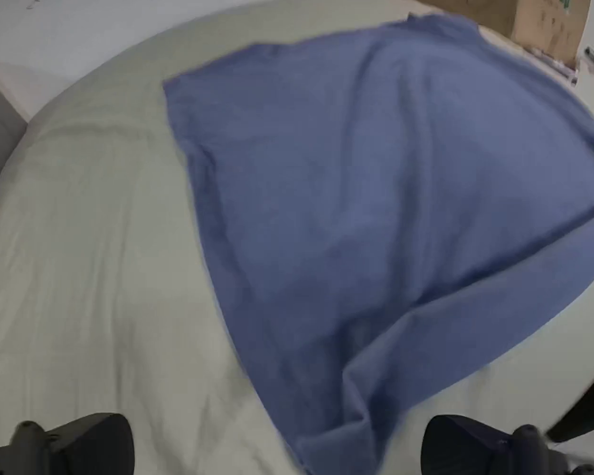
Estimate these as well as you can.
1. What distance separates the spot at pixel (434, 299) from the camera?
It's roughly 13.4 cm from the lens.
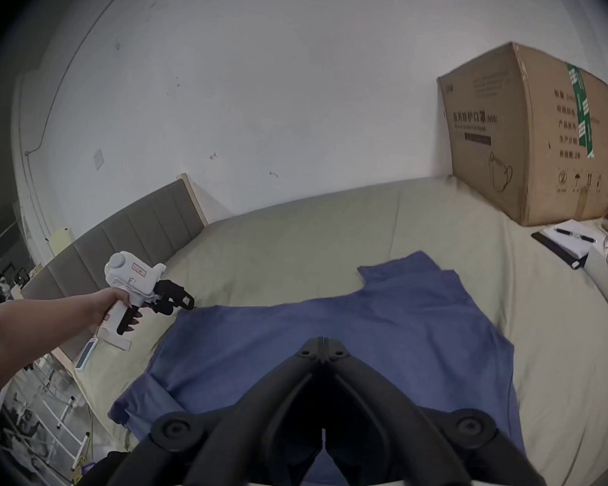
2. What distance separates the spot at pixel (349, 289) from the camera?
It's roughly 40.4 cm from the lens.
